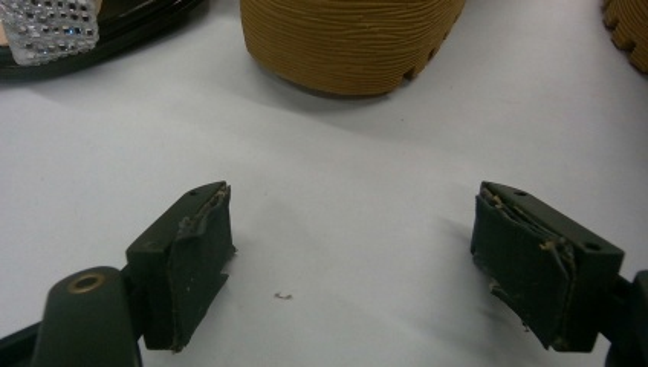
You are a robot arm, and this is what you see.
> Which is the more faraway one, the surface at (384,242) or the surface at (145,28)?
The surface at (145,28)
> Estimate how far from the lens the surface at (343,139) is. Measure in millimetres.
129mm
> What distance is the surface at (149,81) from the camera at in millimetres?
149mm
> How far back from the lens is the surface at (560,46) in millimetres?
163mm
> need distance the surface at (335,156) to the surface at (145,28)
Measure in millimetres.
117mm
> distance from camera to the surface at (335,156) in millimetres?
125mm
